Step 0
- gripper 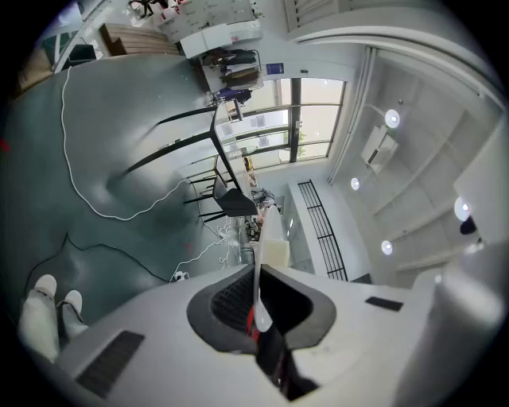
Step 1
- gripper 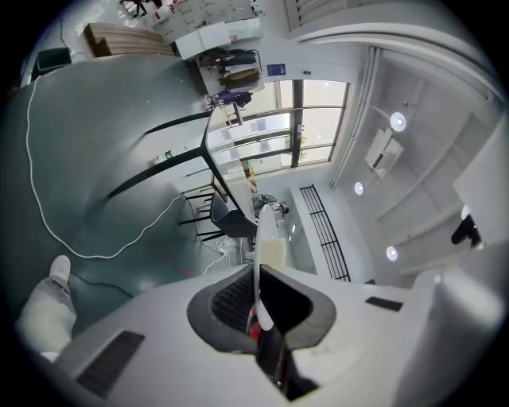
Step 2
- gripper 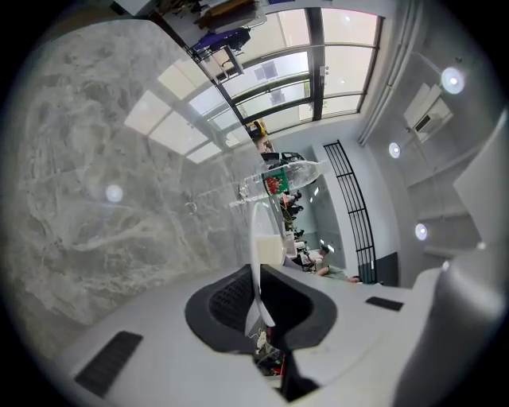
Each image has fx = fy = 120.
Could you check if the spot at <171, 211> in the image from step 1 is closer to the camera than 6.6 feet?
Yes
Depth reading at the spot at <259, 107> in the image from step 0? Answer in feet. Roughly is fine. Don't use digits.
Eleven feet
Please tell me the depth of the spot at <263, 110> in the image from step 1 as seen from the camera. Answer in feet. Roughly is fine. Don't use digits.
Eleven feet
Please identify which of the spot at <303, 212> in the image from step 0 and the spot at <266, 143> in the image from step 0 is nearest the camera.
The spot at <266, 143> in the image from step 0
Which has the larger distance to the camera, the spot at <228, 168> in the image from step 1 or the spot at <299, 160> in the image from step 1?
The spot at <299, 160> in the image from step 1
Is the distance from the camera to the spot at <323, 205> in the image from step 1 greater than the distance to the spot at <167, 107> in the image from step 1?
Yes
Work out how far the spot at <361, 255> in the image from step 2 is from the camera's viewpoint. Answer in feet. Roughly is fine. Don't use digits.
Twelve feet
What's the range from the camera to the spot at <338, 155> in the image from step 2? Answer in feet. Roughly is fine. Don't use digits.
Fourteen feet
